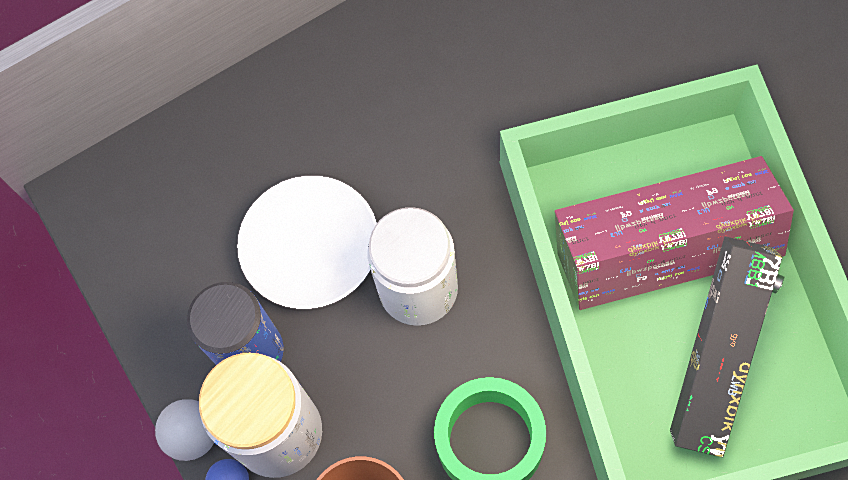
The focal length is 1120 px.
Between the jar seen at (260, 415) and the point at (597, 298), the distance is 33.8 cm.
Looking through the camera, the box seen at (724, 346) is about 98.0 cm away.
The can seen at (232, 323) is at a depth of 98.2 cm.
The camera is separated from the jar seen at (260, 415) by 92.5 cm.
Between the can seen at (232, 323) and the box seen at (724, 346), the distance is 43.1 cm.
Measured from the camera, the point at (112, 41) is 106.8 cm away.
